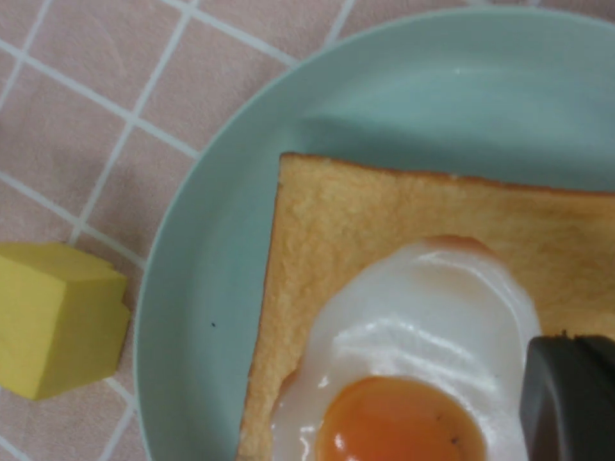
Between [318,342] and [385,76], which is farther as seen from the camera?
[385,76]

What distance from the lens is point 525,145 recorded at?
0.550 ft

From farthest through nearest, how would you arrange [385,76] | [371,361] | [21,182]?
1. [21,182]
2. [385,76]
3. [371,361]

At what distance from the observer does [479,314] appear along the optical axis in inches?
5.29

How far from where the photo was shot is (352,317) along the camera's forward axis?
0.462 feet

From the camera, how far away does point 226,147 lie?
0.574ft

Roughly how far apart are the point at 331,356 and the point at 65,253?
0.343 feet

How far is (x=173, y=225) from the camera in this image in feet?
0.585

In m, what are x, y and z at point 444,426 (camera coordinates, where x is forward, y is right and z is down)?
(0.130, 0.031, 0.045)

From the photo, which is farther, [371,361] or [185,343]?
[185,343]

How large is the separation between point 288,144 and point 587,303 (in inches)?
3.82

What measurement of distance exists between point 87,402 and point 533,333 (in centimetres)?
15.1

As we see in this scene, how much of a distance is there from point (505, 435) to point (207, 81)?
0.142 metres

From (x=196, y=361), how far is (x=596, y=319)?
0.391 feet

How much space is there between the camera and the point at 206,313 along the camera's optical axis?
0.190 m

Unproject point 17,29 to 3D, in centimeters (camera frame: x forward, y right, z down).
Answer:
(21.7, -10.4, -7.2)

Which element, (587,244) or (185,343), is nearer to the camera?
(587,244)

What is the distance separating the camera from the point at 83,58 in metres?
0.210

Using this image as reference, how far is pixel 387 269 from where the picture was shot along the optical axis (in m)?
0.144

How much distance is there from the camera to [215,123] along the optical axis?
197 millimetres

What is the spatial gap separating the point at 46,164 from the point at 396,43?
13.0 cm

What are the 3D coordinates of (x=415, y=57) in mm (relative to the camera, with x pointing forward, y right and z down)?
(172, 32, -51)

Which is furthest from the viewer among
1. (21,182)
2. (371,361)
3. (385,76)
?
(21,182)
